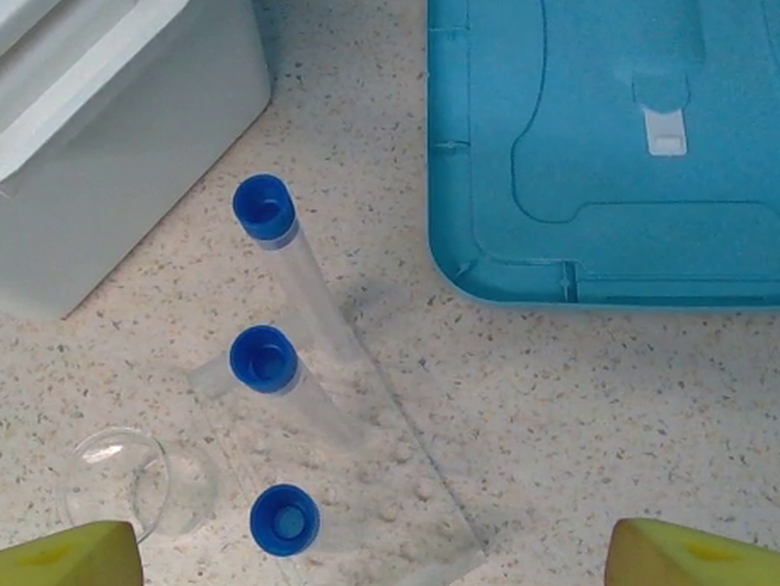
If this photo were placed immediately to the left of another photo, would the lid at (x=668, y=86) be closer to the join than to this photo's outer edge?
Yes
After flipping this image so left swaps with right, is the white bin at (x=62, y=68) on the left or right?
Right
